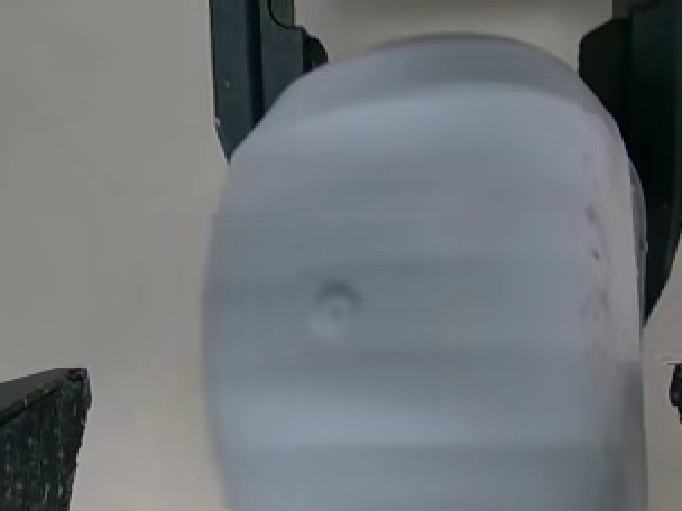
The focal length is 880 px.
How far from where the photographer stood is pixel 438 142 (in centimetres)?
10.0

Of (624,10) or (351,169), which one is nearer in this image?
(351,169)

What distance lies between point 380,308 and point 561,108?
33 millimetres

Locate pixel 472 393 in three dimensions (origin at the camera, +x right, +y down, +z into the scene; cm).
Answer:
(1.4, 1.4, 9.1)

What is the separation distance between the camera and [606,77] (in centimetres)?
13.3

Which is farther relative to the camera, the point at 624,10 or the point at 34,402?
the point at 624,10

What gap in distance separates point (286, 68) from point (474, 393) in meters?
0.06

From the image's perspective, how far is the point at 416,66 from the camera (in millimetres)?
109

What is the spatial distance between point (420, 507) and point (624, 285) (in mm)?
35

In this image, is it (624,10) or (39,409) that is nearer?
(39,409)

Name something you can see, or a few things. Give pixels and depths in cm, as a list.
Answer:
- case [418, 400]: 9.1 cm

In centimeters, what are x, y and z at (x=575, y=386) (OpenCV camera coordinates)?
(2.4, 1.4, 9.2)

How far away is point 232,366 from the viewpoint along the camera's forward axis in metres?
0.10

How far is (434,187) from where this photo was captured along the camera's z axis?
0.318ft

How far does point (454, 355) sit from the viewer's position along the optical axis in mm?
92

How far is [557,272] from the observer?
95mm

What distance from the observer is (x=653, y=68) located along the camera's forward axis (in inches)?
4.99

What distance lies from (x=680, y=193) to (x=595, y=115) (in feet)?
0.09
